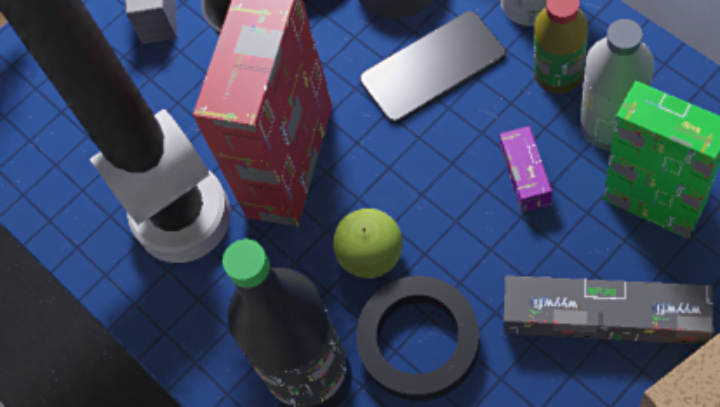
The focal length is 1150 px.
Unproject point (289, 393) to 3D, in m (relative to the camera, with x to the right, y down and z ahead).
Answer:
(-0.060, 0.163, 0.994)

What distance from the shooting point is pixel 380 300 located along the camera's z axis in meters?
1.081

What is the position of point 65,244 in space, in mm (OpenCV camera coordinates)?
(-299, 41, 1173)

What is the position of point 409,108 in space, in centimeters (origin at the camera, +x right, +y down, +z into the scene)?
(5.1, -9.7, 117.9)

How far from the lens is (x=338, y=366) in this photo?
1.005m

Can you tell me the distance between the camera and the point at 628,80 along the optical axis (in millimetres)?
1029

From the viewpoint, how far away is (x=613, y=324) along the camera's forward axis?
1.031 m

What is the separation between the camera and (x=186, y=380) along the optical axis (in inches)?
43.21

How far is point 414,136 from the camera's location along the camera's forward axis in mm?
1175

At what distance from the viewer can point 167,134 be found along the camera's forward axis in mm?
1030

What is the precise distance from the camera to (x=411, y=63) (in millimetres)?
1201

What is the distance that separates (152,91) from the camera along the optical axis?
1.236m
